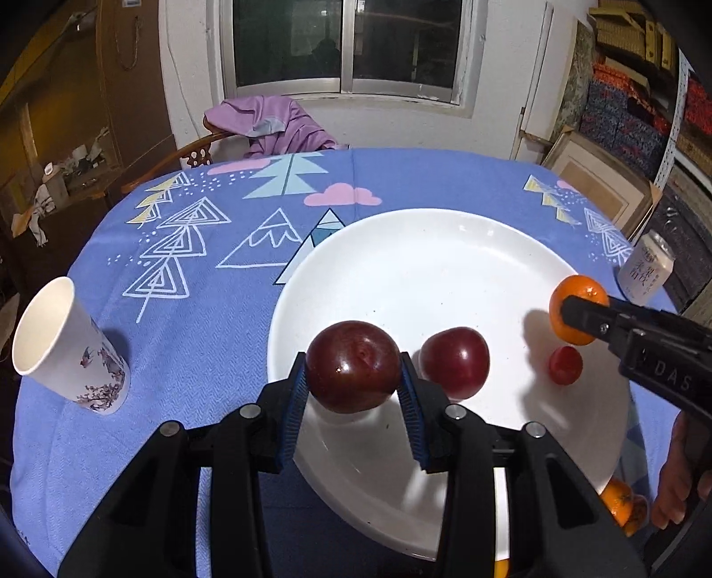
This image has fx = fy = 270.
1. What's the depth of point (287, 321) in this frame? Tell me briefly.
About 15 cm from the camera.
2. Tell which is farther away: point (141, 347) or point (363, 198). Tell me briefly.
Point (363, 198) is farther.
3. Distance from point (352, 452) to point (287, 321)? Tell me briefly.
Approximately 8 cm.
4. Which is farther away in this picture, point (457, 119) or point (167, 345)? Tell me briefly.
It would be point (457, 119).
5. Say how far point (457, 119) is from point (381, 463). Tell me briefly.
Estimated: 135 cm.
6. 20 cm — is point (352, 452) closer than that to the camera? Reply YES or NO.
YES
7. Point (381, 463) — depth? Tell me briefly.
12 cm or so.
